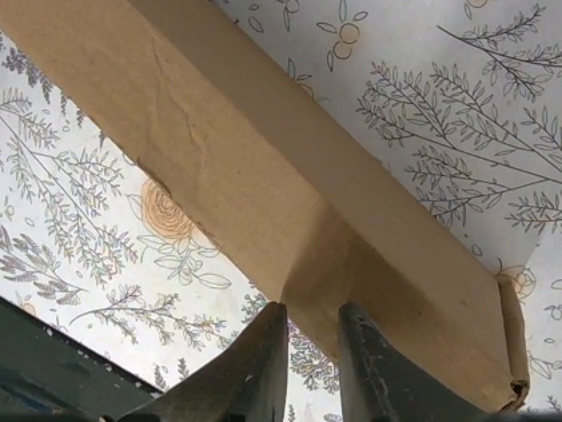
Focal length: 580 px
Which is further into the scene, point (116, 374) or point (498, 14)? point (116, 374)
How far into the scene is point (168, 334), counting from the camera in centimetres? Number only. 34.4
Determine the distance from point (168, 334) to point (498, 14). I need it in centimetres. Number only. 24.5
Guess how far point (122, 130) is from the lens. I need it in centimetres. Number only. 16.3
